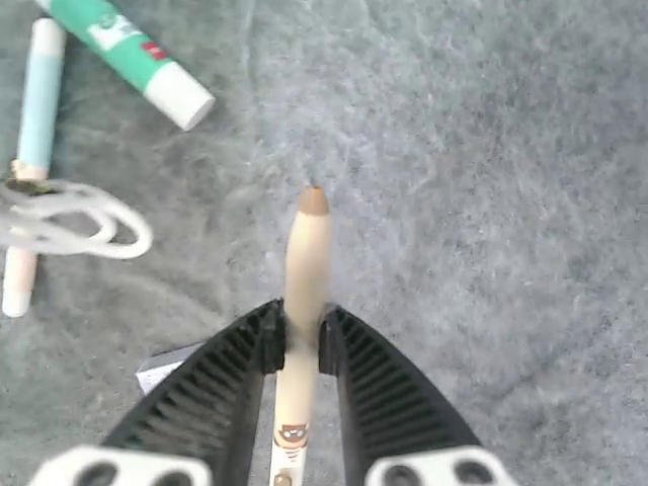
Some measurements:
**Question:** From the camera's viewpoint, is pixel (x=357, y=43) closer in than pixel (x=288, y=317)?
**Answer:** no

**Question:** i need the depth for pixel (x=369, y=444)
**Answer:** The camera is 8.5 centimeters from pixel (x=369, y=444).

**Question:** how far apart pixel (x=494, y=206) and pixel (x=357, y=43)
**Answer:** Approximately 9.9 centimeters.

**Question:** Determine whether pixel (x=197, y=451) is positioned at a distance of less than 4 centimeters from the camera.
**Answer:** no

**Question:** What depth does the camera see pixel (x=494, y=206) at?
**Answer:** 22.1 centimeters.

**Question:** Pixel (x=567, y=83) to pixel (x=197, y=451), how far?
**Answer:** My estimate is 21.1 centimeters.

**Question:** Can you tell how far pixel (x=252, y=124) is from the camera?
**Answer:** The depth is 21.5 centimeters.

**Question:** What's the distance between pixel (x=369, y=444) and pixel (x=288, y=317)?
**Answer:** I get 5.1 centimeters.

